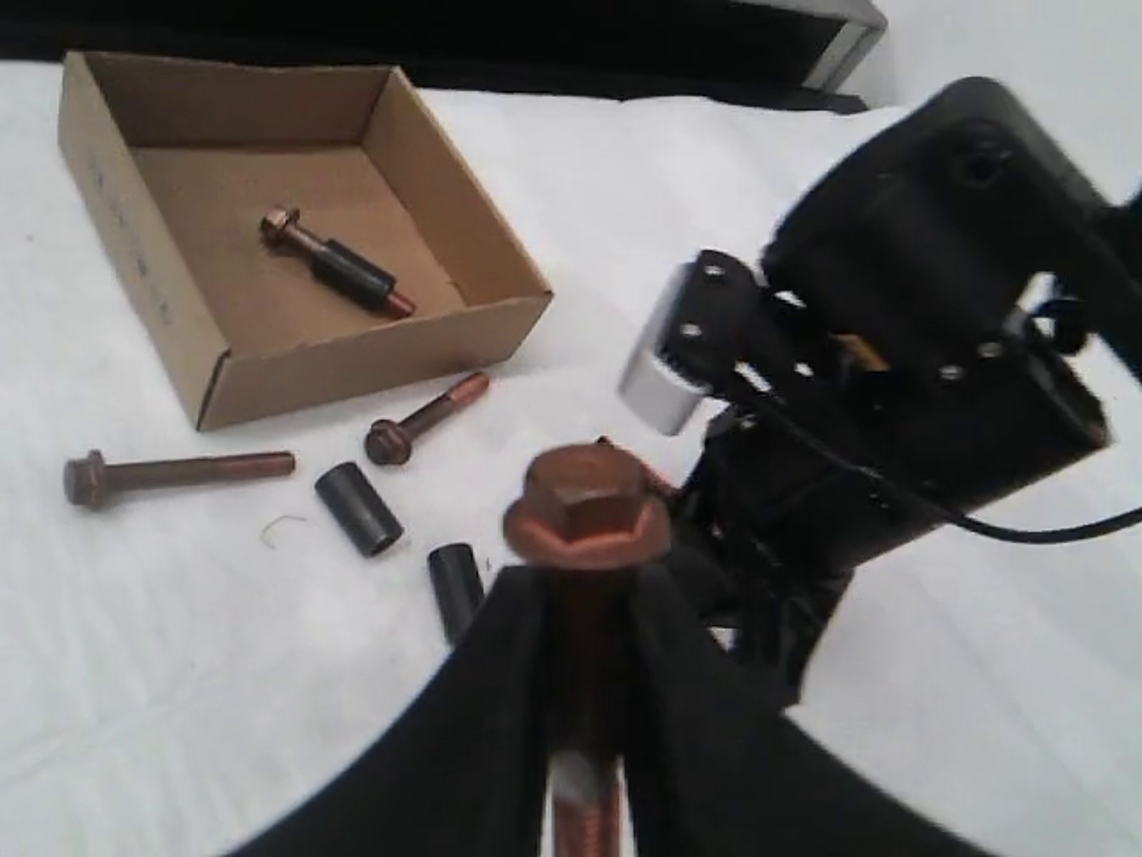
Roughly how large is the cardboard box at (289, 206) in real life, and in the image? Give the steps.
Physical size ≈ 15.5 cm
Endpoints: (108, 249), (464, 166)
Apparent size = sqrt((464 - 108)^2 + (249 - 166)^2) = 366 px
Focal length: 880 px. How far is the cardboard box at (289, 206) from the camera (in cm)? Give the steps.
Distance = focal length * physical size / apparent size = 880 * 15.5 / 366 = 37.3 cm
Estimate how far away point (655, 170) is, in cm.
59.1
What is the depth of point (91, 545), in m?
0.284
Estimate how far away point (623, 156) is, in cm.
58.3
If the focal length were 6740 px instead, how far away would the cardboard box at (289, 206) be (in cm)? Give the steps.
Distance = focal length * physical size / apparent size = 6740 * 15.5 / 366 = 285.4 cm
